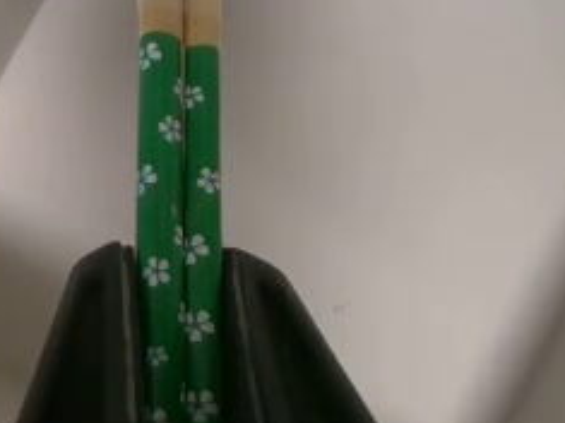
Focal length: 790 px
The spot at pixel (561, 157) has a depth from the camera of 46 centimeters.
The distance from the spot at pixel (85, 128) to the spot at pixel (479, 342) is 24 centimeters.
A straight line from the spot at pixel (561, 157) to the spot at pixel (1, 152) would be 29 centimeters long.
